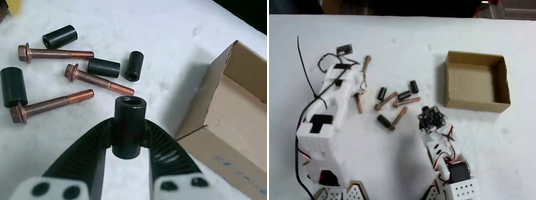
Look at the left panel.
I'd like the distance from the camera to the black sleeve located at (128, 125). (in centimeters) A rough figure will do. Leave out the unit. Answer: 12
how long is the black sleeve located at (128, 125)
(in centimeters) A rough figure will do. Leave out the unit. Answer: 4
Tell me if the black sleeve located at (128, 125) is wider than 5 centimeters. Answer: no
